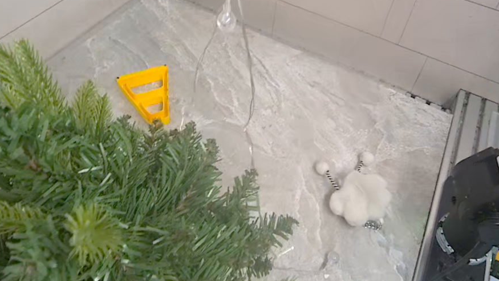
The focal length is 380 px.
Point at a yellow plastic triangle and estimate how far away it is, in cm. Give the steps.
Pixel: (132, 81)
Endpoints: (126, 97), (168, 95)
Size in the image = √((168 - 126)² + (97 - 95)²) = 42 px
Real size ≈ 7.2 cm
Depth = focal length × real size / size in the image = 380 × 7.2 / 42 = 65.1 cm
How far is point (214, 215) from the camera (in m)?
0.268
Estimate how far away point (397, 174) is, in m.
0.614
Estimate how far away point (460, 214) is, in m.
0.475
